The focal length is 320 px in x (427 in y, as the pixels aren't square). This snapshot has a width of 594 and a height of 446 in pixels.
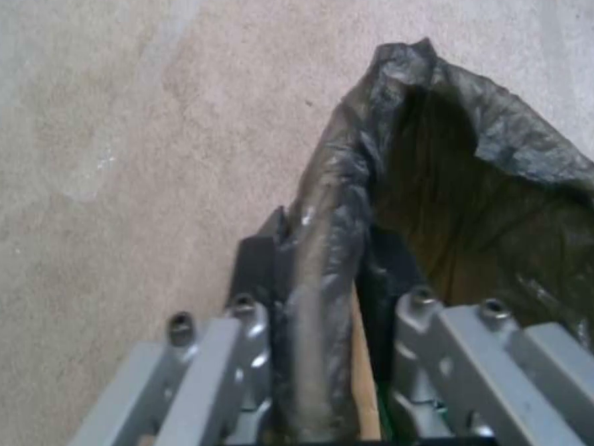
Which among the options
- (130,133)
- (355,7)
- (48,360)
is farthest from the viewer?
(355,7)

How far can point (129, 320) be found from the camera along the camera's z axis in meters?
0.362

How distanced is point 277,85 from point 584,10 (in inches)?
25.00

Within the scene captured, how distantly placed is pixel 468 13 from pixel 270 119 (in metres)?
0.434

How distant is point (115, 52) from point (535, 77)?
70.1cm

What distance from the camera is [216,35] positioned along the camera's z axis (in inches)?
21.43

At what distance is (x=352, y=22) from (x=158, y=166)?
390 mm

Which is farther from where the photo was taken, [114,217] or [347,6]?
[347,6]

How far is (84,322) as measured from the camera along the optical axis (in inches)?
13.99

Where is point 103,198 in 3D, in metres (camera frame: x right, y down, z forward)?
(-0.250, -0.024, 0.411)

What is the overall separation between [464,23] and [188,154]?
21.09 inches

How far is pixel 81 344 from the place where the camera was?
0.347m

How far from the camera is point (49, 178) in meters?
0.411

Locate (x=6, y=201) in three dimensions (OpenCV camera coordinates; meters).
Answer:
(-0.364, -0.020, 0.392)

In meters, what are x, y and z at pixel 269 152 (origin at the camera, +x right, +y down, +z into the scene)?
(-0.039, -0.075, 0.457)

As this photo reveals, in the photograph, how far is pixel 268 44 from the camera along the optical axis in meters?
0.546

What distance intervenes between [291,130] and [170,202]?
18.6 cm

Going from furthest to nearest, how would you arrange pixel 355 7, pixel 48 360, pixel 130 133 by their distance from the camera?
pixel 355 7, pixel 130 133, pixel 48 360

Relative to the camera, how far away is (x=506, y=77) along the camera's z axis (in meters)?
0.558

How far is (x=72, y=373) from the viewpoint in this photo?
33.7 cm

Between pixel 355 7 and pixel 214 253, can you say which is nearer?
pixel 214 253

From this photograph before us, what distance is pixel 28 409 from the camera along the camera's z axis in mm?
324

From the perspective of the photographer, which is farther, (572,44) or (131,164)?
(572,44)
